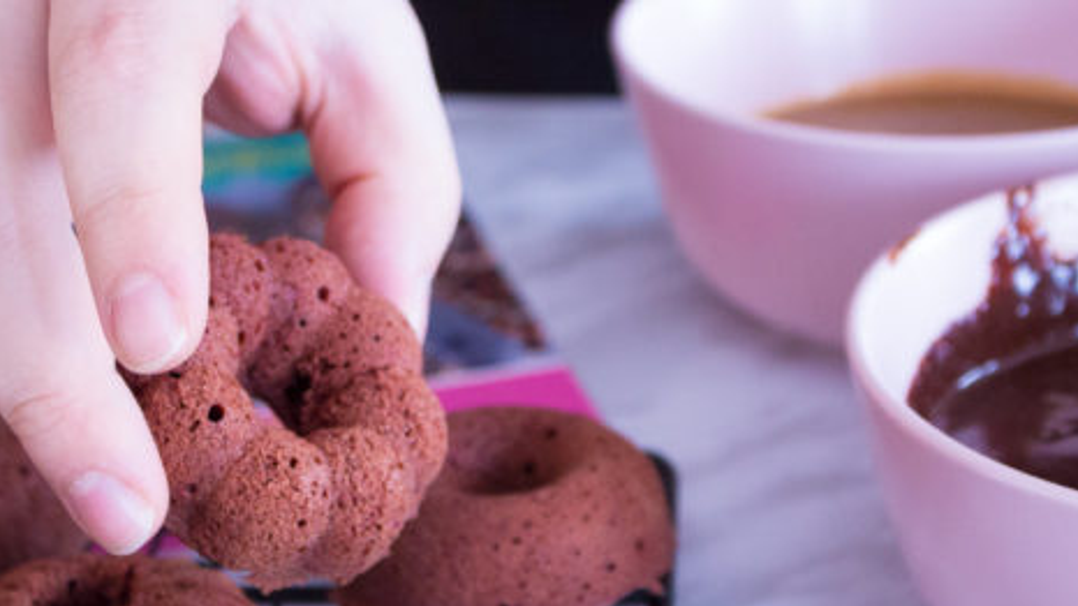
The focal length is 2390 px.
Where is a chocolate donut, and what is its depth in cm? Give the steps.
Location: (308, 431)
Edges: (285, 241), (304, 579)
Size in the image = sqrt((304 - 285)^2 + (579 - 241)^2) = 339 px
Actual size: about 5.2 cm
Distance from the camera = focal length * actual size / size in the image = 2390 * 5.2 / 339 = 36.7 cm
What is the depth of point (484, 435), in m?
0.44
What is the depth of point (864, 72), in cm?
53.2
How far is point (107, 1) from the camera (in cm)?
34.7
